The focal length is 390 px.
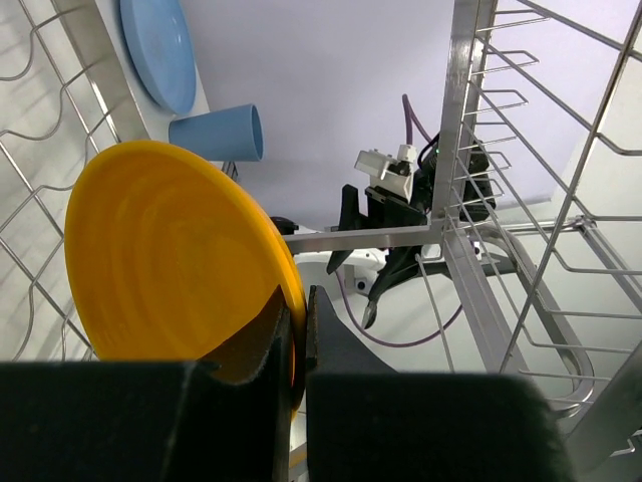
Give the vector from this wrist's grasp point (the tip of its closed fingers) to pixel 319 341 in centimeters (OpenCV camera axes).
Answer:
(0.6, 0.5, -6.0)

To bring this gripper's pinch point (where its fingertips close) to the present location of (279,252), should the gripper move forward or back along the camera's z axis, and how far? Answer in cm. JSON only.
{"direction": "back", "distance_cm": 2.3}

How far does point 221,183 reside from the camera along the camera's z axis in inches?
5.12

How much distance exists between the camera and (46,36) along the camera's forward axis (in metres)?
0.34

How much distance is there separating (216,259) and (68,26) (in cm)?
25.7

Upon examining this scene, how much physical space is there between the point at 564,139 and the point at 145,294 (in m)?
1.10

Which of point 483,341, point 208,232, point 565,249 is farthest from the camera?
point 565,249

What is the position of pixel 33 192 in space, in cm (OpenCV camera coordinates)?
(-22.2, -4.0, 30.1)

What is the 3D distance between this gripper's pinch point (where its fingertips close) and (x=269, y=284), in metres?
0.02

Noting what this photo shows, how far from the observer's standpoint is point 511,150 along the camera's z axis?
988 millimetres

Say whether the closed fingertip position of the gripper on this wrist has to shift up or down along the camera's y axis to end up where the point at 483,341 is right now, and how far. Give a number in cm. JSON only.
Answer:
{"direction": "down", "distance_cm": 5.4}

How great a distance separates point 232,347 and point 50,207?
32.3 cm

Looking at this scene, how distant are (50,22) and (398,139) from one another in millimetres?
719

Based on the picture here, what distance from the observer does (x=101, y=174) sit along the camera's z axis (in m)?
0.15

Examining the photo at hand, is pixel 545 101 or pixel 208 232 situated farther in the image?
pixel 545 101

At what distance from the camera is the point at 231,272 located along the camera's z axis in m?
0.18

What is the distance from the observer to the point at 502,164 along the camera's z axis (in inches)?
39.65

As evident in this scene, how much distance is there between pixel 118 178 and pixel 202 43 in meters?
0.72

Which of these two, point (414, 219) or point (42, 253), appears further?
point (414, 219)

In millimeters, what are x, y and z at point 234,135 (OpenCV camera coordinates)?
(-125, -159, 574)

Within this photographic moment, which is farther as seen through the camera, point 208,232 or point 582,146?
point 582,146

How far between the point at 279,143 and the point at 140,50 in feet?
1.52

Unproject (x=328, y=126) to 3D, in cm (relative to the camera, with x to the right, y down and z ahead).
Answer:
(2.0, -26.6, 88.9)

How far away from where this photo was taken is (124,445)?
3.0 centimetres

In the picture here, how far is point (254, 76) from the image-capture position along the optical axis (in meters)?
0.81

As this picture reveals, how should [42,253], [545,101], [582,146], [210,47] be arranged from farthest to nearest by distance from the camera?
[582,146] → [545,101] → [210,47] → [42,253]

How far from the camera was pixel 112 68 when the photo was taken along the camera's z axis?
1.062 feet
